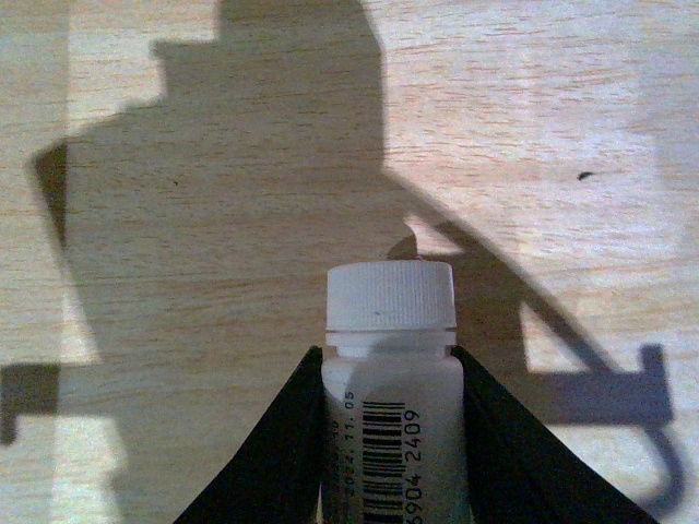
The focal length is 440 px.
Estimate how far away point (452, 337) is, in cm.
8.6
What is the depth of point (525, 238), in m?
0.112
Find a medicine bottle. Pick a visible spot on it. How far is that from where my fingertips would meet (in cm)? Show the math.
Where the fingertips would meet: pixel (383, 364), depth ≈ 10.0 cm
Medicine bottle: pixel (392, 421), depth ≈ 7.8 cm
Ahead = object depth - fingertip depth = 7.8 - 10.0 = -2.2 cm
Right of the fingertips ≈ 0.0 cm
Down from the fingertips ≈ 0.5 cm
Straight-line distance = sqrt(ahead^2 + right^2 + down^2) = sqrt((-2.2)^2 + 0.0^2 + 0.5^2) = 2.3 cm
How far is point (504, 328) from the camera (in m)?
0.111
